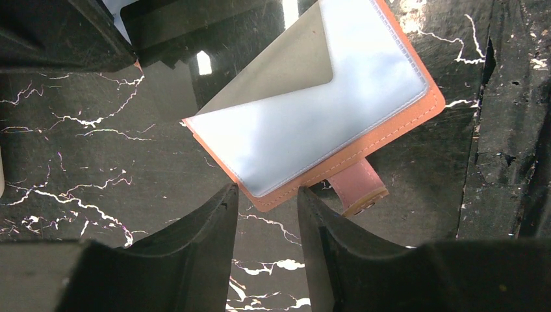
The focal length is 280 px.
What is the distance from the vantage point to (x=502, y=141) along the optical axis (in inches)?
5.12

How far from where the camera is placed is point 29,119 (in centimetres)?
17.2

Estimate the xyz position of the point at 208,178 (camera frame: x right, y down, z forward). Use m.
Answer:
(-0.036, 0.011, 0.161)

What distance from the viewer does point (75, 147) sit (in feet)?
0.57

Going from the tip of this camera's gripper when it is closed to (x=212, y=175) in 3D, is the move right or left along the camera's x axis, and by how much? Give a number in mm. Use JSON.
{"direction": "left", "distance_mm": 31}

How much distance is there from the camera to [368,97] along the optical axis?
0.12m

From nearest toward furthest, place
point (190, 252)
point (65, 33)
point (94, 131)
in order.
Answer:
point (190, 252) → point (65, 33) → point (94, 131)

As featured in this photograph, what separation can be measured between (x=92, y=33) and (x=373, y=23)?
0.10m

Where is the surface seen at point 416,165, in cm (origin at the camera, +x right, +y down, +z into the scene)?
(6.9, 0.3, 13.3)

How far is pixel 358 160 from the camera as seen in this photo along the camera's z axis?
0.425 ft

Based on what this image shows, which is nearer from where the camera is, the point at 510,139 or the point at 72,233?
the point at 510,139

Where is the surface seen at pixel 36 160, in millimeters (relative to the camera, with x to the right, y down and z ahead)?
(-156, 1, 185)

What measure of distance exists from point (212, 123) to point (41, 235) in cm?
18.8

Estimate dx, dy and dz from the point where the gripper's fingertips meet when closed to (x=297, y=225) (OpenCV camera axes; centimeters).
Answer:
(1.8, 2.1, 1.2)

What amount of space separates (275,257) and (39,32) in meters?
0.15

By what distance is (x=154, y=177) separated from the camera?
6.66 inches

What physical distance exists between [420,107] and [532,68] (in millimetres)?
50

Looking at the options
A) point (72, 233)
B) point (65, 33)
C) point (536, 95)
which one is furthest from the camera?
point (72, 233)

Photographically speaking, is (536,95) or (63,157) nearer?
(536,95)

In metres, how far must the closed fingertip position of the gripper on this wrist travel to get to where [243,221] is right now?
0.03

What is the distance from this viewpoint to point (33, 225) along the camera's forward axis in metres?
0.21

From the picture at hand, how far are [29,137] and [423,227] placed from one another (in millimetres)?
241

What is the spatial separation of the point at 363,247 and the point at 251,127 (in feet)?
0.26

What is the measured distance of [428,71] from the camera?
116 millimetres

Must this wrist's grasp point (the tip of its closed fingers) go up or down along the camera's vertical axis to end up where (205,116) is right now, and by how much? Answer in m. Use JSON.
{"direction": "up", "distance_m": 0.038}

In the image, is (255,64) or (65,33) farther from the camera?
(255,64)

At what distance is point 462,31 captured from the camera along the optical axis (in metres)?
0.11
